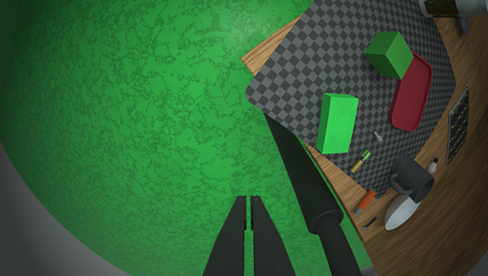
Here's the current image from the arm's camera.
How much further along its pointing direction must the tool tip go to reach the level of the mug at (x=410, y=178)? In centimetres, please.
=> 7.6 centimetres
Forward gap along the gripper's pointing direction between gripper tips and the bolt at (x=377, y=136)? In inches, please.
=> 5.2 inches
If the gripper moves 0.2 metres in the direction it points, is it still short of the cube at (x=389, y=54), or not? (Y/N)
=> N
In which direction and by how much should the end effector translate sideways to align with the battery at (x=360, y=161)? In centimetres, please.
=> 21.0 centimetres right
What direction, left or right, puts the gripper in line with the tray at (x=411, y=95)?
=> Right
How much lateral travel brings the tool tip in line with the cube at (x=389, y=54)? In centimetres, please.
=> 19.0 centimetres right
